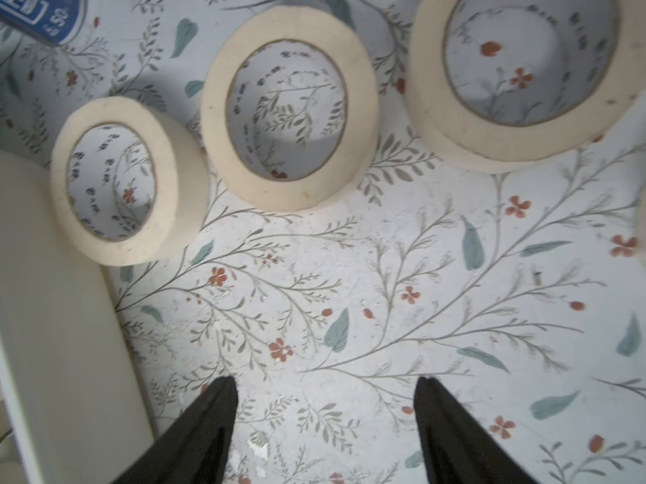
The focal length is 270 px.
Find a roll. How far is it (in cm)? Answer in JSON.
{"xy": [290, 91], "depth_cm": 20.7}
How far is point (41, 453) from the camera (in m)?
0.152
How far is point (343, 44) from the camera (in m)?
0.162
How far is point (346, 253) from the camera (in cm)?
20.4
